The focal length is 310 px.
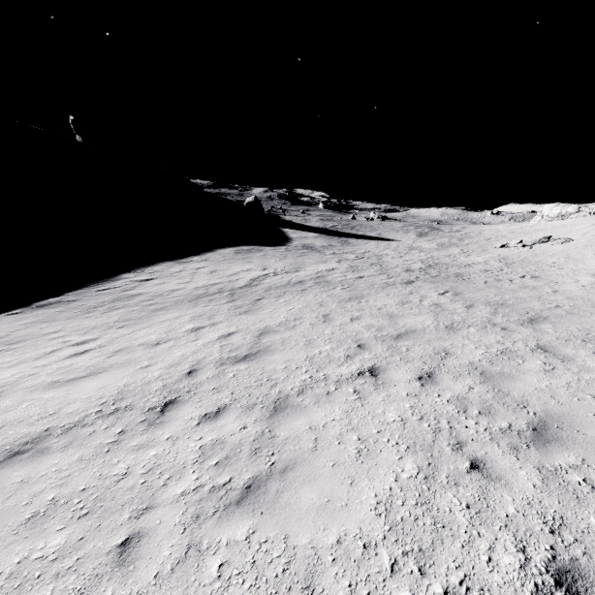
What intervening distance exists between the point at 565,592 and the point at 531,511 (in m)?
0.79

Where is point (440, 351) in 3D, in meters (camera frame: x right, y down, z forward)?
(3.42, 1.28, 7.35)

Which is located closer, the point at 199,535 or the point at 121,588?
the point at 121,588

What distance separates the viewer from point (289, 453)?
4.53 m

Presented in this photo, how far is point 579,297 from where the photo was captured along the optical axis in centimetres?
1134

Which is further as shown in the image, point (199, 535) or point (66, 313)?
point (66, 313)

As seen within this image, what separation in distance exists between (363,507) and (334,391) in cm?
251

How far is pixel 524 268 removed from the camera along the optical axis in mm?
18615

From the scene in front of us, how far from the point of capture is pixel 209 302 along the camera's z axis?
13.5 m

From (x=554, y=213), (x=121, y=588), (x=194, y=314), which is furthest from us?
(x=554, y=213)

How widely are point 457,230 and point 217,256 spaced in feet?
127

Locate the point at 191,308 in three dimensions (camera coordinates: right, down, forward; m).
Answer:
(-4.35, 0.45, 12.84)

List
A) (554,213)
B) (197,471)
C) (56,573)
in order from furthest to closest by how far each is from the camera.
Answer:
(554,213), (197,471), (56,573)

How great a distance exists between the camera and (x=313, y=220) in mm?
58533

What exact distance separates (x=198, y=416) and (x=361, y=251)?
2890cm

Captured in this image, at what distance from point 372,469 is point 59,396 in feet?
21.8

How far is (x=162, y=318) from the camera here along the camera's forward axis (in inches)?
466

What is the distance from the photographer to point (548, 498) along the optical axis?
3.41 m

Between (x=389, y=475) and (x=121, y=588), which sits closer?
(x=121, y=588)

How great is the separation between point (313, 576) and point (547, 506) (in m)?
2.60

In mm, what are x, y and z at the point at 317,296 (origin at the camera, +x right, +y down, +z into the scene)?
(864, -69, 13253)

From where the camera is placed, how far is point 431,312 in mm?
10283

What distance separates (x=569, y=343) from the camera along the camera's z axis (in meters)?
7.31
